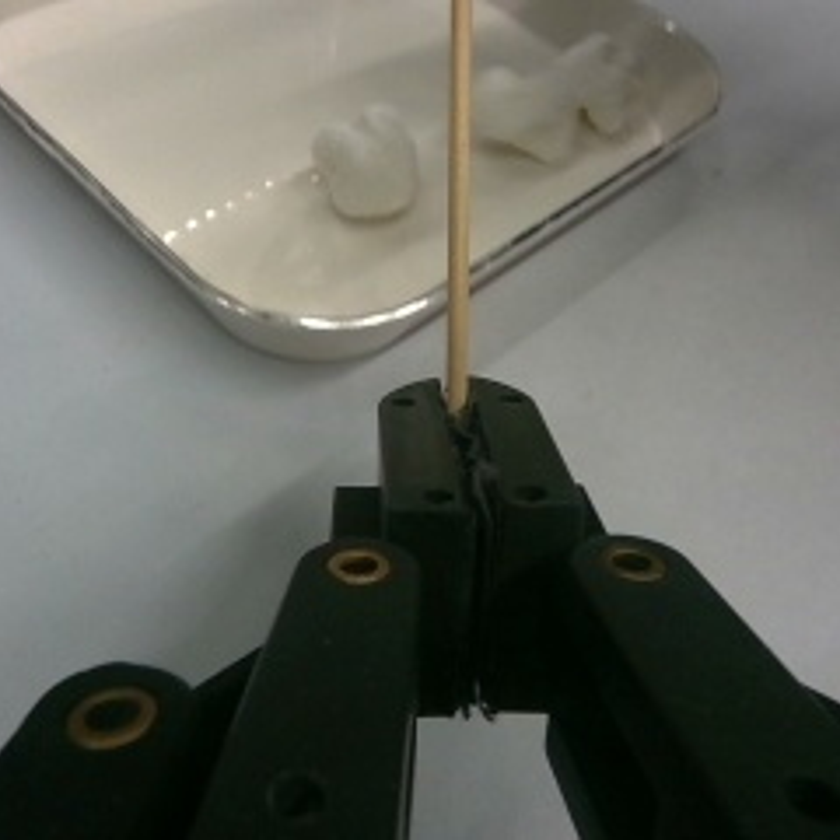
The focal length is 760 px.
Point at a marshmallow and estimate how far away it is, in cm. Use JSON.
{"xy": [365, 152], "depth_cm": 16.5}
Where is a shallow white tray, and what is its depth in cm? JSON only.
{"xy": [173, 96], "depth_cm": 18.6}
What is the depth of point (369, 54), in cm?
20.6
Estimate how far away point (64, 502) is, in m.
0.13
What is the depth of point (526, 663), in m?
0.08
